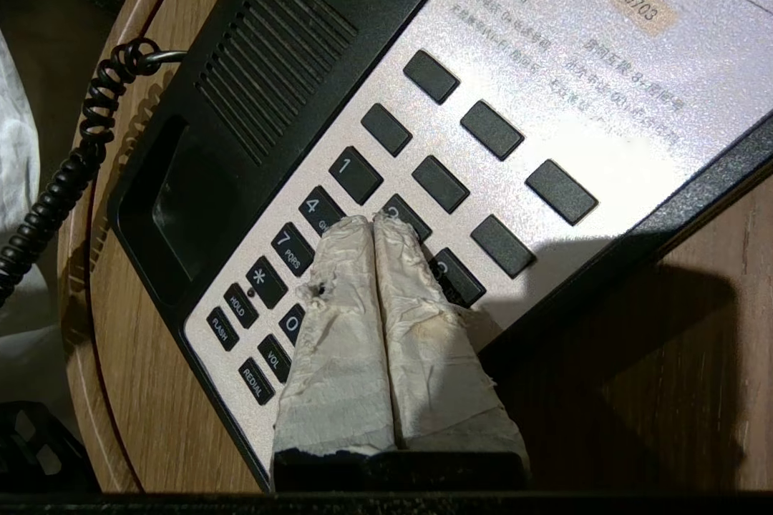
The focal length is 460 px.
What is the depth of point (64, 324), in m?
0.26
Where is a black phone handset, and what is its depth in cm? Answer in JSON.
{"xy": [130, 63], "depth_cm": 23.7}
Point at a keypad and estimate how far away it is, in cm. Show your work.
Location: (359, 179)
Endpoints: (342, 187), (368, 163)
Size in pixels = √((368 − 342)² + (187 − 163)²) = 35 px
True size ≈ 1.0 cm
Depth = focal length × true size ÷ size in pixels = 460 × 1.0 ÷ 35 = 13.1 cm
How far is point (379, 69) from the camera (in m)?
0.13
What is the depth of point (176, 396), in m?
0.22
